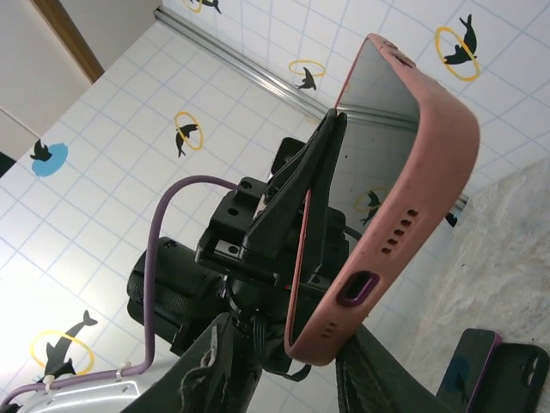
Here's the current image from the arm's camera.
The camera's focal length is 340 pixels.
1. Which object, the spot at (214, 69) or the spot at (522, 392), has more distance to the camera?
spot at (214, 69)
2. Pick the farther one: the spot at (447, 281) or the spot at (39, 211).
spot at (39, 211)
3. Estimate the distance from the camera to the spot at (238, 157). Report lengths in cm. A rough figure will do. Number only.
84
